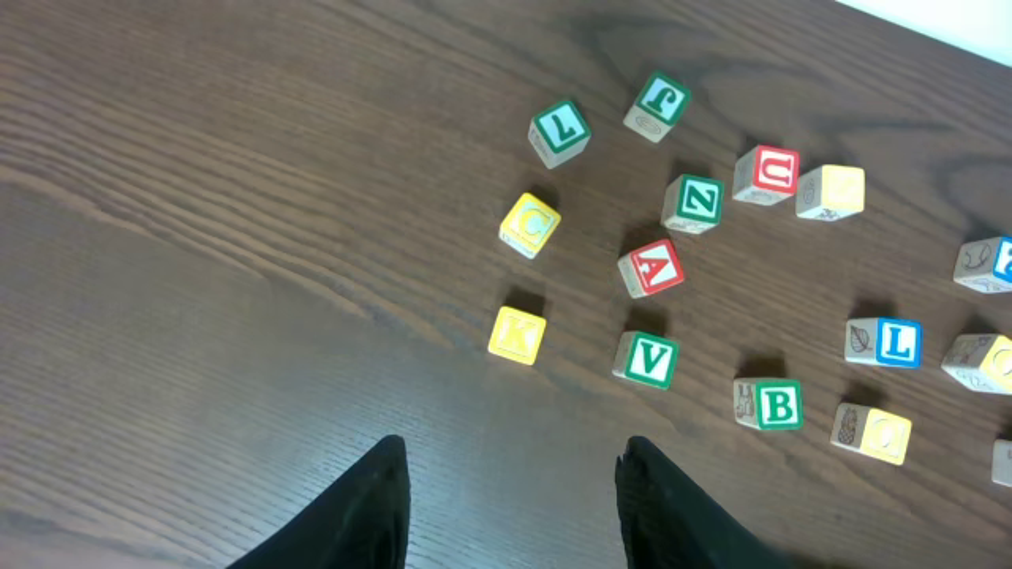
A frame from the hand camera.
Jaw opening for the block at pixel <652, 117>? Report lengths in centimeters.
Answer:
The real-world width of the block at pixel <652, 117> is close to 3.0 centimeters.
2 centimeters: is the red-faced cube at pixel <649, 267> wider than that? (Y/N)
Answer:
Y
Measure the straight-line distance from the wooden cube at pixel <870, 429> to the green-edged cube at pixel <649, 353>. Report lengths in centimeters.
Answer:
Measured point to point, the wooden cube at pixel <870, 429> and the green-edged cube at pixel <649, 353> are 15.2 centimeters apart.
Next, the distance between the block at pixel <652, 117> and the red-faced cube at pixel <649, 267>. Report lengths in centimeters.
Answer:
The actual distance between the block at pixel <652, 117> and the red-faced cube at pixel <649, 267> is close to 10.4 centimeters.
